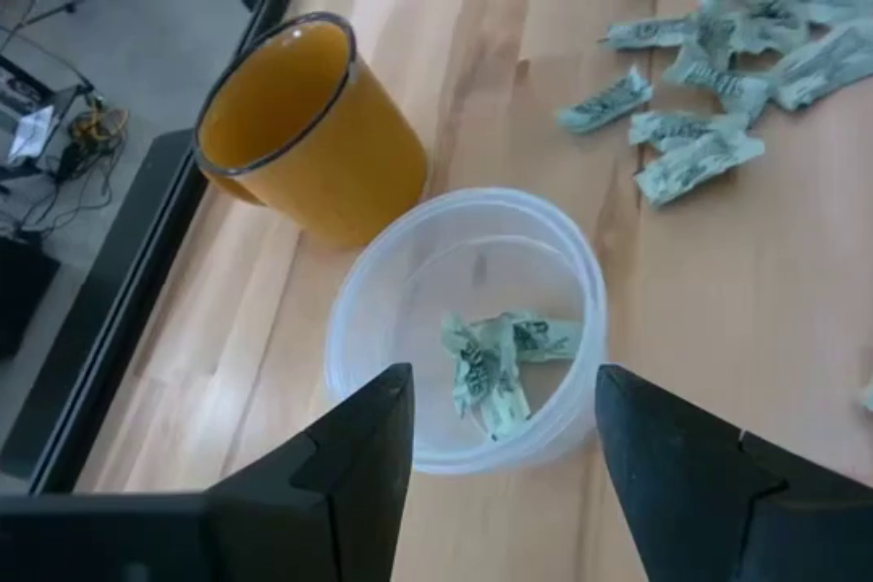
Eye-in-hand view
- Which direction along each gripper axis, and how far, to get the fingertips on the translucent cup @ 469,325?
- In the gripper's frame, the offset from the fingertips to the translucent cup @ 469,325 is 0.2 inches left, 1.8 inches down and 5.5 inches forward.
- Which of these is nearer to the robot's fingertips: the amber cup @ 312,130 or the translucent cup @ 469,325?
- The fingertips lie closer to one of the amber cup @ 312,130 and the translucent cup @ 469,325: the translucent cup.
